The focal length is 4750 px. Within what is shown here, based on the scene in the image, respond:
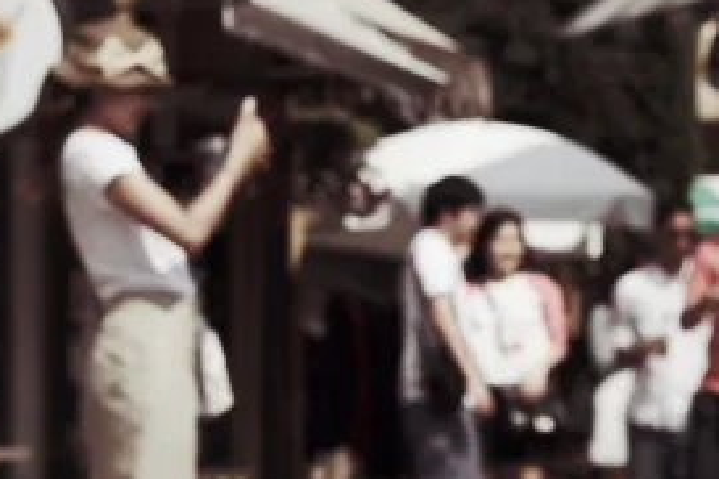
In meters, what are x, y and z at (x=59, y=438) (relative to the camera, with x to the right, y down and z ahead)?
(-1.48, 0.98, 23.40)

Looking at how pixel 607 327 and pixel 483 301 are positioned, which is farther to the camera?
pixel 607 327

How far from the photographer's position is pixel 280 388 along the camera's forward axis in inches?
1106

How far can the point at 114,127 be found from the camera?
12.8 m

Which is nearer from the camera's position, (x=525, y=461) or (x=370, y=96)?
(x=525, y=461)

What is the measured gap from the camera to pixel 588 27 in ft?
107

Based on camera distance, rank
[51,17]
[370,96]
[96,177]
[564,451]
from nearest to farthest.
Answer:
1. [96,177]
2. [51,17]
3. [564,451]
4. [370,96]

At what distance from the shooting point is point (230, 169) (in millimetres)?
12220

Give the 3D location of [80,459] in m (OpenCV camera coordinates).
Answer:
(-1.36, 1.07, 23.24)

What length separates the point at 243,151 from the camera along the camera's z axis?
1234 centimetres

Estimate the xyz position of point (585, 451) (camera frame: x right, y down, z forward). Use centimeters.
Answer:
(125, 117, 2617)

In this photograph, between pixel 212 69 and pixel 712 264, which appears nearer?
pixel 712 264

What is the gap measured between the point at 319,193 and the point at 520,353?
278 inches

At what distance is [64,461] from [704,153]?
23.0 m

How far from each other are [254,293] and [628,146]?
17.3 meters

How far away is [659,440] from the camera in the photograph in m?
21.2

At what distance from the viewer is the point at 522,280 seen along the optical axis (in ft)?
67.9

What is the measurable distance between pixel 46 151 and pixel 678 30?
73.9ft

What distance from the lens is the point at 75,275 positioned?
2317cm

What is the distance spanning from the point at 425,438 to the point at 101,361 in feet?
24.8

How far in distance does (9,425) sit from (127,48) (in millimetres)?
10204

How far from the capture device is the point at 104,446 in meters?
12.3

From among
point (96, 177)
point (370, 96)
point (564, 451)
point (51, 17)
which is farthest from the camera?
point (370, 96)
